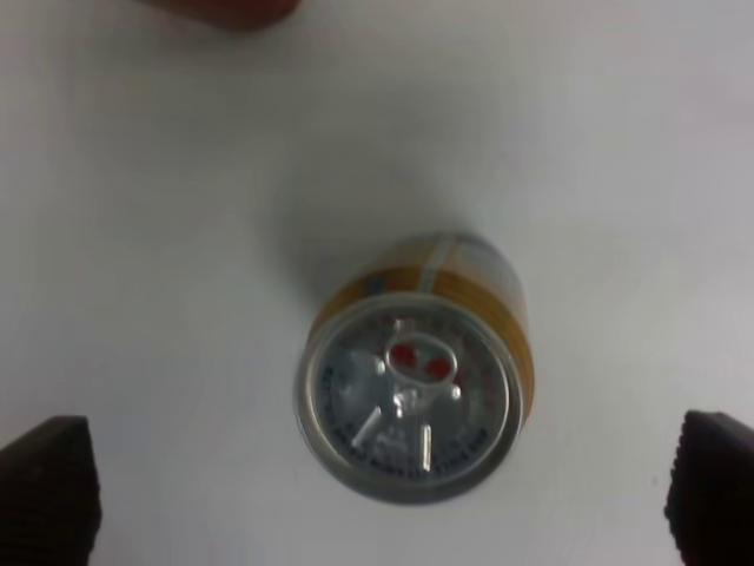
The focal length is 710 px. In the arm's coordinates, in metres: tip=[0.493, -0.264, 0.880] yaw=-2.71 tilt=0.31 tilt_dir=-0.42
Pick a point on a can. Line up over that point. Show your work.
Can: pixel (411, 373)
Spot straight below the gripper: (444, 366)
Offset right in the picture ≈ -0.009 m
Offset up in the picture ≈ -0.003 m
Picture right, in the arm's axes = (cos(yaw), sin(yaw)) = (cos(-2.71), sin(-2.71)) = (-0.908, -0.418)
Picture up, in the arm's axes = (-sin(yaw), cos(yaw)) = (0.418, -0.908)
Move = offset right · picture right + offset up · picture up = -0.009 · (-0.908, -0.418) + (-0.003) · (0.418, -0.908) = (0.007, 0.006) m
Target = tip + move = (0.493, -0.264) + (0.007, 0.006) = (0.500, -0.258) m
Length of the move = √(0.007² + 0.006²) = 0.009 m
Lined up to begin with (within 0.02 m)? 0.009 < 0.02, so yes
